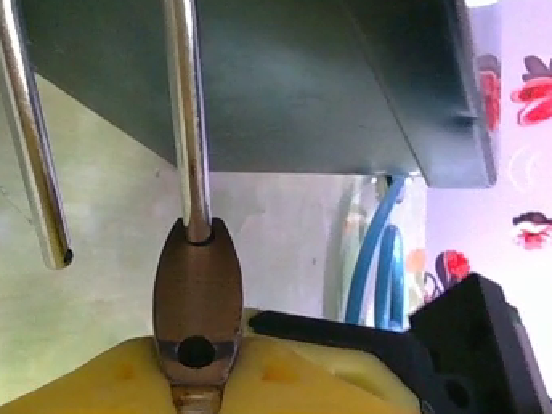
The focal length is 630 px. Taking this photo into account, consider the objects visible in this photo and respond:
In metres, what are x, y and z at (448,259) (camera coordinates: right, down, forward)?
(0.177, 0.052, 0.695)

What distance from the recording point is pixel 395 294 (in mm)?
461

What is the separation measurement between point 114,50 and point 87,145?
0.126 ft

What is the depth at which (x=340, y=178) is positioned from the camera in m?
0.349

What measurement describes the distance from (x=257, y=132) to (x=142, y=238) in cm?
4.4

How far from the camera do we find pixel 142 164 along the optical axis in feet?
0.547

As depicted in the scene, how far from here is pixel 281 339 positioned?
0.430 ft

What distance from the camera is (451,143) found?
0.150 m

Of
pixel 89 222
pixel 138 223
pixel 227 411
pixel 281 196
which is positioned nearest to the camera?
pixel 227 411

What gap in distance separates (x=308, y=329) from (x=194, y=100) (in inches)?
2.75

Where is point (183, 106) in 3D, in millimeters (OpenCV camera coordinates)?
(-12, -13, 79)

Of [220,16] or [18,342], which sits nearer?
[220,16]

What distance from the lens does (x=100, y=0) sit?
9.5 cm

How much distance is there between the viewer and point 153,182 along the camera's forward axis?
172mm

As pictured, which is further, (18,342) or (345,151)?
(345,151)

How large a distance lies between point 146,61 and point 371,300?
31.1 centimetres

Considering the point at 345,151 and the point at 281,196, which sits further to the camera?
the point at 281,196

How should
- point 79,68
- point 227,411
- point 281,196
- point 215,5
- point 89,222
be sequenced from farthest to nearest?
point 281,196 → point 89,222 → point 79,68 → point 215,5 → point 227,411

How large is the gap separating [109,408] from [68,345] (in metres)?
0.076

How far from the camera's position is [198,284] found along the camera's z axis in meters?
0.090

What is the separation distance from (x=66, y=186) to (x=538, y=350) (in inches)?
24.54

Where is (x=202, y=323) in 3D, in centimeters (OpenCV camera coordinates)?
(-1.0, 1.6, 8.7)

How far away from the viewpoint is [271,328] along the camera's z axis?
5.20 inches
